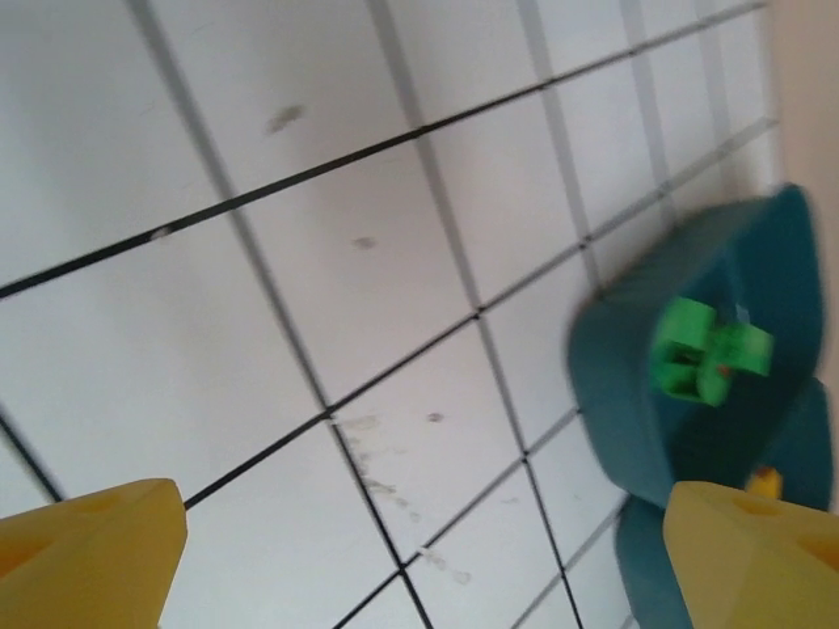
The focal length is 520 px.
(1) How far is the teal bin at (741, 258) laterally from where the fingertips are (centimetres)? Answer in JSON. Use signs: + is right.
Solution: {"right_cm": 26.5}
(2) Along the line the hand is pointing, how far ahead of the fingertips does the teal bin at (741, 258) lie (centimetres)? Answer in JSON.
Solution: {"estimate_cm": 33.6}
